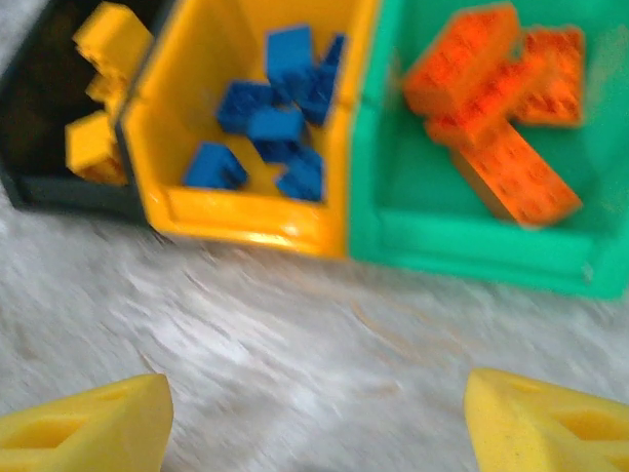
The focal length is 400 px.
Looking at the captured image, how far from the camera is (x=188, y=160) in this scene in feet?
0.814

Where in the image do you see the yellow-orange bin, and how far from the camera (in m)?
[241, 220], 0.218 m

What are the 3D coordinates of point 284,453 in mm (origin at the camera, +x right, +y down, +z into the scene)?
(-15, 112, 204)

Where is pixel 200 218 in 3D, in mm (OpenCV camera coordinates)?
(-64, -10, 225)

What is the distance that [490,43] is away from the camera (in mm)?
209

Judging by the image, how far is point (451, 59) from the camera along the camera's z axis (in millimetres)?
212

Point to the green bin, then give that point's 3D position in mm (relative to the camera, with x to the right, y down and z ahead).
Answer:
[466,250], at (69, 7, 182)

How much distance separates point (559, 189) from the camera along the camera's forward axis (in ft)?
0.649

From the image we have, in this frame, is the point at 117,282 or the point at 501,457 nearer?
the point at 501,457

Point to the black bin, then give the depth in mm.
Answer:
(25, 107), 269 mm

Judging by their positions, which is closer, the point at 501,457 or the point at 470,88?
the point at 501,457

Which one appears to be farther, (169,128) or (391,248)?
(169,128)

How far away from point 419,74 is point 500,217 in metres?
0.089

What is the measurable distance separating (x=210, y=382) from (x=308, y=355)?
59mm

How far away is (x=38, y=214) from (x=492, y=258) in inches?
12.84

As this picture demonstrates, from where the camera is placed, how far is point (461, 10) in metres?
0.244

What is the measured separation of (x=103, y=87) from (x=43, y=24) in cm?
5.2

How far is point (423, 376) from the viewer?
0.662 feet

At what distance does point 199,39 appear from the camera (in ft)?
0.799

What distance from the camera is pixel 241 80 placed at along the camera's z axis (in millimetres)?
293
